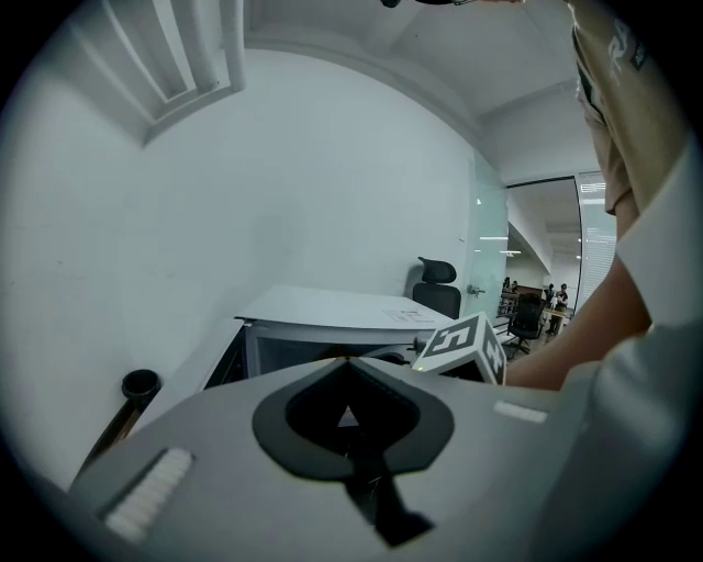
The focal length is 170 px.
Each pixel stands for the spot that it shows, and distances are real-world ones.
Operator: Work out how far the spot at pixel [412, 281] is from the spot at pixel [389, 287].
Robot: About 191 mm
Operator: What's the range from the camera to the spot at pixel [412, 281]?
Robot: About 1079 mm
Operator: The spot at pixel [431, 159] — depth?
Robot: About 1017 mm
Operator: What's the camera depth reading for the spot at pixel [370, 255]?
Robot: About 936 mm
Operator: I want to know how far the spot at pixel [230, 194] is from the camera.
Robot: About 623 mm
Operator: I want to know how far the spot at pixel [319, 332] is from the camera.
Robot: About 232 mm
